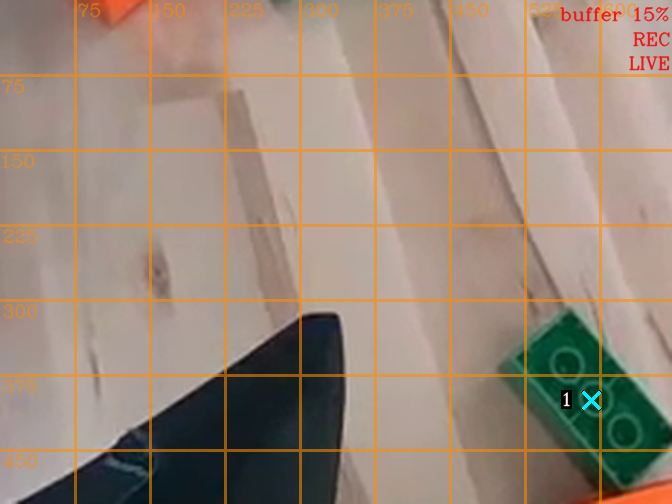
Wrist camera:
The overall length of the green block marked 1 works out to 65 millimetres.
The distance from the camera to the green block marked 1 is 354 millimetres.
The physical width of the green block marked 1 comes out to 37 millimetres.
